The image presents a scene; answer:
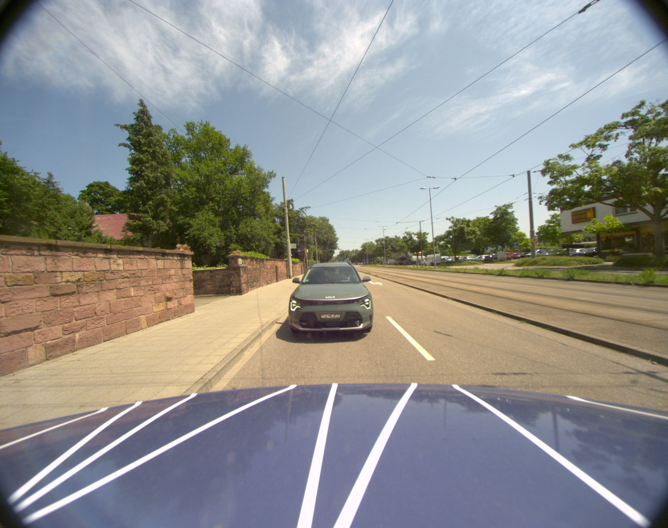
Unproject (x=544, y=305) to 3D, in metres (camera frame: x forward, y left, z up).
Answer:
(7.33, -6.54, -1.22)

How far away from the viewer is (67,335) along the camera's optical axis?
4.03 meters

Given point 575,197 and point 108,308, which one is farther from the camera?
point 575,197

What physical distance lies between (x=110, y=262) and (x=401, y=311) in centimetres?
770

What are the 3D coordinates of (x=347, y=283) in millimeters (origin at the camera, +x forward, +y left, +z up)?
(6566, -339, -474)

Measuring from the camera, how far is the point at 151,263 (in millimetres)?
5994

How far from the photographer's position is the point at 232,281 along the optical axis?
11.9 m

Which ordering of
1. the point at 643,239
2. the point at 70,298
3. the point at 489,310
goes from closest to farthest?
1. the point at 70,298
2. the point at 489,310
3. the point at 643,239

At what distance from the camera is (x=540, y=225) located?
51.3 meters

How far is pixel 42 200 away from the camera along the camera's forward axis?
24401 millimetres

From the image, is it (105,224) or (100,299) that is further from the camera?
(105,224)

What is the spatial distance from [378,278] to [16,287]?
72.9 feet

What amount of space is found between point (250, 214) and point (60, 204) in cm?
1974

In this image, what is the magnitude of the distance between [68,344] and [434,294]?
11326 millimetres

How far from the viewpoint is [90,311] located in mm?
4437

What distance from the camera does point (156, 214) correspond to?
13.4 m

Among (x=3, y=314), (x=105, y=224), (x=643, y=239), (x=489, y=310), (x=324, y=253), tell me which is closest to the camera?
(x=3, y=314)

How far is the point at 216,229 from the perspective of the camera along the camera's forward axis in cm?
2500

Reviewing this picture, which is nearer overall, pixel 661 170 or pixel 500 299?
pixel 500 299

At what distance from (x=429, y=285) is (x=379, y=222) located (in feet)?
38.7

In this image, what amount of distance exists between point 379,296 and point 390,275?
572 inches

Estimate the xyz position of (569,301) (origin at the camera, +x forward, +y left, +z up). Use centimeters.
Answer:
(767, -767, -113)

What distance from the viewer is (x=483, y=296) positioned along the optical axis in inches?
376
